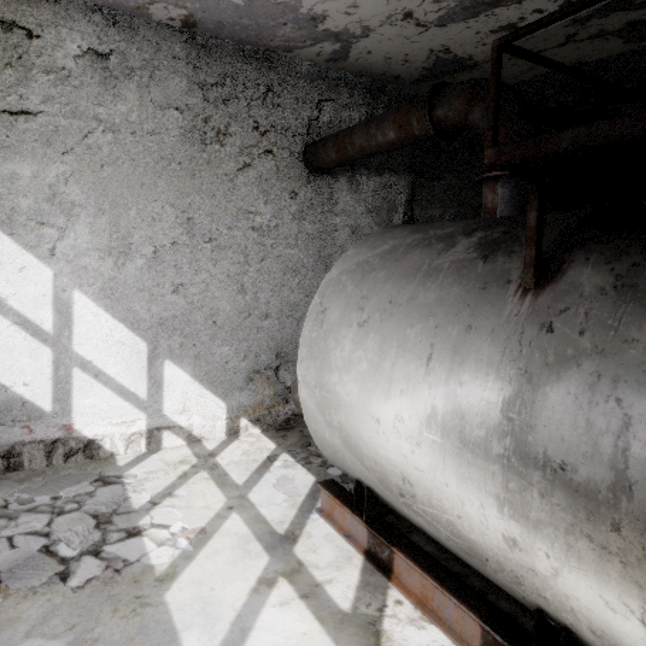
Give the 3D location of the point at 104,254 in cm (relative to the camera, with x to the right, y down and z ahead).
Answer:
(-338, -106, 668)

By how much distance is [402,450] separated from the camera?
4.13 m

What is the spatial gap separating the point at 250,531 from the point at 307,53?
25.0 ft

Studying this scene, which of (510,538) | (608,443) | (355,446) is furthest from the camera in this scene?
(355,446)

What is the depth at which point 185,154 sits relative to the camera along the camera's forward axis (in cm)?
711

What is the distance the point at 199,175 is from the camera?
7.29 meters

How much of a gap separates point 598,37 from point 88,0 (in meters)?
7.92

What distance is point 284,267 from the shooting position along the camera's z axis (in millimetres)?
8391

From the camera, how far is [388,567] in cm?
501

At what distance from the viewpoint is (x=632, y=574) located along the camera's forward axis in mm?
2670

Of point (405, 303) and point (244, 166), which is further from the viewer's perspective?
point (244, 166)

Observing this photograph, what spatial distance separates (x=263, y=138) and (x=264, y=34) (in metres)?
1.64

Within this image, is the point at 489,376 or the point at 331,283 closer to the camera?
the point at 489,376

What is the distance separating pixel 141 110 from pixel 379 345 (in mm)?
5397

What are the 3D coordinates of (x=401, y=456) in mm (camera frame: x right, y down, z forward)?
(666, 1148, 4174)

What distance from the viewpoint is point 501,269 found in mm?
3729

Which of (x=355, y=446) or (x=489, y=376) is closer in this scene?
(x=489, y=376)

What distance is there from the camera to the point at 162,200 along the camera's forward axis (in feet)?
23.1

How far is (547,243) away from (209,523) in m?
4.77

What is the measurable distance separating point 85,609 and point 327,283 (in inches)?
157

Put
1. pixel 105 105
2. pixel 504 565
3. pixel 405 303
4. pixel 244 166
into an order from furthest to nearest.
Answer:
pixel 244 166 → pixel 105 105 → pixel 405 303 → pixel 504 565

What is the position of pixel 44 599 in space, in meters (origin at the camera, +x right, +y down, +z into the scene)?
(-2.57, 2.53, 4.22)

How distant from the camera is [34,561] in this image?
466 cm
